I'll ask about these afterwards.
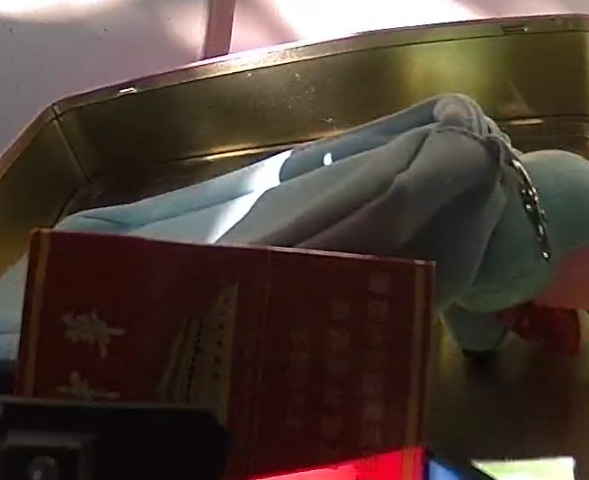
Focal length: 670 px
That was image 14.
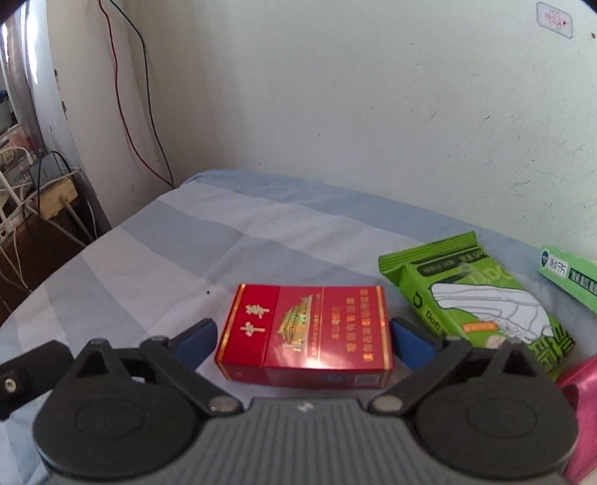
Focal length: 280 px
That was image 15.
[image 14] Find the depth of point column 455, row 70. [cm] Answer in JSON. {"answer_cm": 29.6}
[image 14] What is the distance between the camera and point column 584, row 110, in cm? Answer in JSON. {"answer_cm": 28.9}
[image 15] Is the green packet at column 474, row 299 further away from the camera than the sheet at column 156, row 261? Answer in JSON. {"answer": false}
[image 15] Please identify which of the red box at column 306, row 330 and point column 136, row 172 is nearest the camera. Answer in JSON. {"answer": "red box at column 306, row 330"}
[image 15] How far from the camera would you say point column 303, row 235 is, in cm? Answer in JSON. {"answer_cm": 22.4}
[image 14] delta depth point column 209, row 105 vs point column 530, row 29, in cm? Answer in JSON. {"answer_cm": 4.9}
